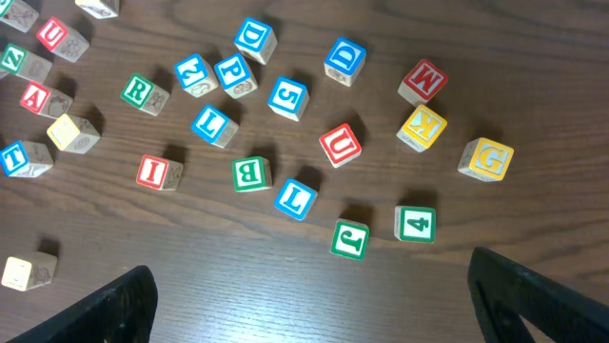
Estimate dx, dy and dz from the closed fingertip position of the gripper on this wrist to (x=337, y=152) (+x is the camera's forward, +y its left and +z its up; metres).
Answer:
(0.193, -0.033, 0.051)

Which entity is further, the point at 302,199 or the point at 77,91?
the point at 77,91

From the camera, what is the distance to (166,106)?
348mm

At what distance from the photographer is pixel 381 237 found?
30.5 centimetres

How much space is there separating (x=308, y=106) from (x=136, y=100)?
17.9 cm

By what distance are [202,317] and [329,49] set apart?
314mm

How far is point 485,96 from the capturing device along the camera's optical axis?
0.995 ft

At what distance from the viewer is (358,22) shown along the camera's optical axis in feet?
1.071

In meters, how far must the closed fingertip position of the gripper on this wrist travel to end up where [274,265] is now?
0.232

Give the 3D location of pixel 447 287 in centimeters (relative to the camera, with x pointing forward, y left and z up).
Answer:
(29.3, -13.9, -11.2)

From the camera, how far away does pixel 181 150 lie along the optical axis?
34.1 centimetres

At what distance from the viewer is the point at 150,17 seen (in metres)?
0.360

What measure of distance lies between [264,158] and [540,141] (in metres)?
0.272

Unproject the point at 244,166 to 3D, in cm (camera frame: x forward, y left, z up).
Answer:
(29.8, 5.5, 0.3)

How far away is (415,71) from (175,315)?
345mm

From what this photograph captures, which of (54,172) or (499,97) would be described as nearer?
(499,97)

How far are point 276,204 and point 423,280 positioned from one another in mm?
160

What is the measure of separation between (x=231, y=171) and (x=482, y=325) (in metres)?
0.278

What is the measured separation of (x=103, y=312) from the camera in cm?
7.2

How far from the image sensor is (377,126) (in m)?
0.315

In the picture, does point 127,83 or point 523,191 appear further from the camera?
point 127,83

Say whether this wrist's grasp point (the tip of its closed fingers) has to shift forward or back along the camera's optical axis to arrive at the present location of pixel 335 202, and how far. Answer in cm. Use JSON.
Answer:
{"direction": "forward", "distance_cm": 21.9}

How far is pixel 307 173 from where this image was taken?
320 mm

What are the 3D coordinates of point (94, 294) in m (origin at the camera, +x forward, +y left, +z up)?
(0.075, 0.051, -0.031)

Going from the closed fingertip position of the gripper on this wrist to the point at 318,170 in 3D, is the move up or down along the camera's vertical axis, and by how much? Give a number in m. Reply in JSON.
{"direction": "up", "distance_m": 0.035}
